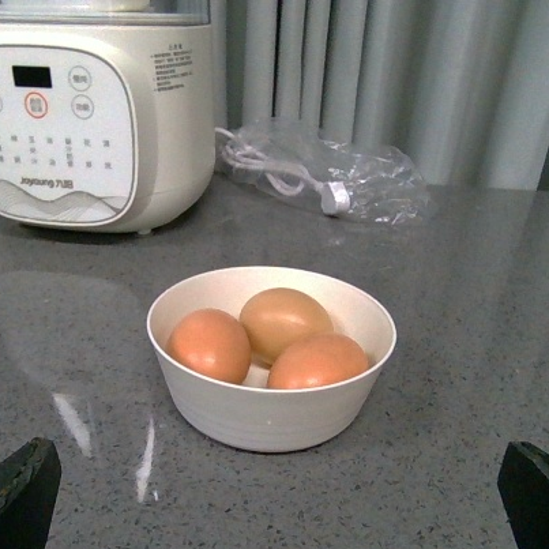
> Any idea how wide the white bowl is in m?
0.105
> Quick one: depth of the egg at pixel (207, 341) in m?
0.259
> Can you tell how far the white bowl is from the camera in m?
0.226
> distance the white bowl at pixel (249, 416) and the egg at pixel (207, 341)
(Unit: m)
0.049
